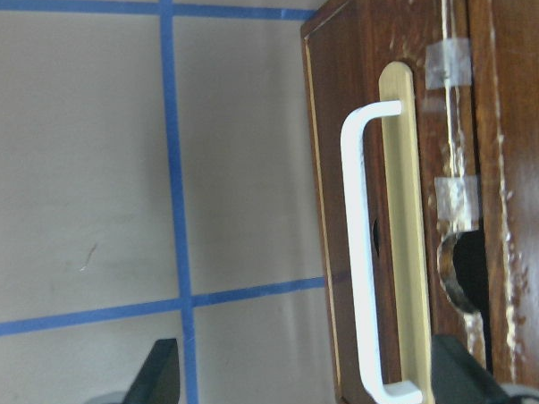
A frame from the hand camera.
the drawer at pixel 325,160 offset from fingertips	3.4 centimeters to the right, 6.7 centimeters up and 20.2 centimeters forward
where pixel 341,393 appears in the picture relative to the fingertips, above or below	below
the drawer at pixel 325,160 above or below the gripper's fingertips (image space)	above
